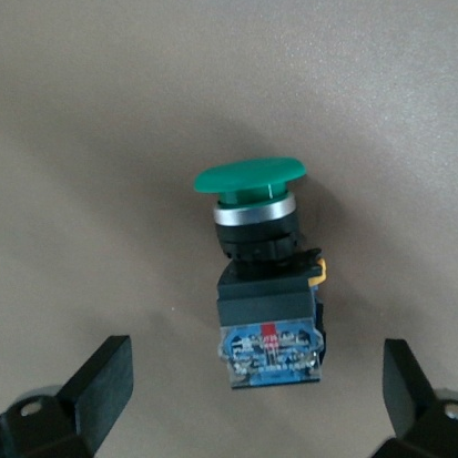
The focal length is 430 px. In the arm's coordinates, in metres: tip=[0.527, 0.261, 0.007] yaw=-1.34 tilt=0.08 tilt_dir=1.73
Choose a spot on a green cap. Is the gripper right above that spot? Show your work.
Green cap: pixel (251, 181)
Where the gripper would land: (261, 349)
Gap right in the picture ≈ 0.001 m
Gap up in the picture ≈ 0.066 m
Picture right, in the arm's axes = (cos(yaw), sin(yaw)) = (cos(-1.34), sin(-1.34)) = (0.229, -0.973)
Picture up, in the arm's axes = (-sin(yaw), cos(yaw)) = (0.973, 0.229)
Move = gap right × picture right + gap up × picture up = 0.001 × (0.229, -0.973) + 0.066 × (0.973, 0.229) = (0.064, 0.014) m
Goal = tip + move = (0.527, 0.261) + (0.064, 0.014) = (0.591, 0.275) m
Distance to move = √(0.064² + 0.014²) = 0.066 m
Lined up (within 0.02 m)? 0.066 ≥ 0.02, so no
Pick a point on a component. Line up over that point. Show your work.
Component: pixel (273, 336)
Where the gripper would land: (261, 349)
Gap right in the picture ≈ 0.006 m
Gap up in the picture ≈ 0.013 m
Picture right, in the arm's axes = (cos(yaw), sin(yaw)) = (cos(-1.34), sin(-1.34)) = (0.229, -0.973)
Picture up, in the arm's axes = (-sin(yaw), cos(yaw)) = (0.973, 0.229)
Move = gap right × picture right + gap up × picture up = 0.006 × (0.229, -0.973) + 0.013 × (0.973, 0.229) = (0.014, -0.003) m
Goal = tip + move = (0.527, 0.261) + (0.014, -0.003) = (0.541, 0.258) m
Distance to move = √(0.014² + (-0.003)²) = 0.014 m
Lined up before the move (within 0.02 m)? 0.014 < 0.02, so yes
